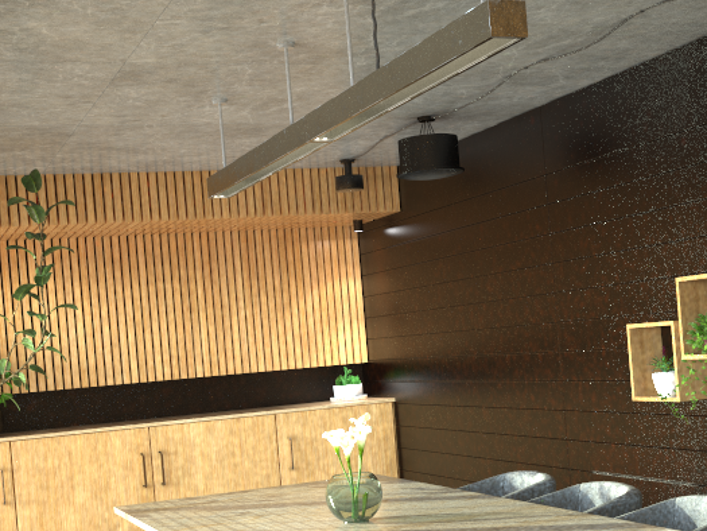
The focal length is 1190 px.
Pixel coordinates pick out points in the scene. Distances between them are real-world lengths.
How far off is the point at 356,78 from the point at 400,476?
17.4 ft

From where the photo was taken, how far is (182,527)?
6358 millimetres

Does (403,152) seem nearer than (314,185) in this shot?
Yes

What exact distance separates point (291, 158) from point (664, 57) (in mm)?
2574

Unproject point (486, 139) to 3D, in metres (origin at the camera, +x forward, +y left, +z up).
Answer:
(9.79, -1.08, 1.01)

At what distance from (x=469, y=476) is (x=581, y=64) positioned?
4.12 metres

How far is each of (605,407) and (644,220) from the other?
139 centimetres

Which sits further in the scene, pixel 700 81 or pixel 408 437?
pixel 408 437

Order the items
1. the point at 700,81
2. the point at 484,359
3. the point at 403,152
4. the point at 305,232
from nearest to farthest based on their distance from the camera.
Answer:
the point at 700,81 < the point at 403,152 < the point at 484,359 < the point at 305,232

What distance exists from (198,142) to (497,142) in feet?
7.76

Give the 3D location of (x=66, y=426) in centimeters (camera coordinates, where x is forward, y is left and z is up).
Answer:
(1142, 276, -155)

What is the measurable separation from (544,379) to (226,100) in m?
3.23

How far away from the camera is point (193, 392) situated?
39.1 ft

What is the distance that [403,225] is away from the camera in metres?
11.4

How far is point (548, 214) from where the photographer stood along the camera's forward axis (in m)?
8.95

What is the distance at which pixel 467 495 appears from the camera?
6.71 m

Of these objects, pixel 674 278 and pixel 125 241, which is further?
pixel 125 241

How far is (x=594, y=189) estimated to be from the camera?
27.4ft

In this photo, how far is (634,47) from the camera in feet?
24.2

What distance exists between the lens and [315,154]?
10390 millimetres

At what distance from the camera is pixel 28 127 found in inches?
325

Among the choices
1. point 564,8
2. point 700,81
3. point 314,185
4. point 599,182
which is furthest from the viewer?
point 314,185

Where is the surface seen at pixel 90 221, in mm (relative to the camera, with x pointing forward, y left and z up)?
(10366, 2263, 372)
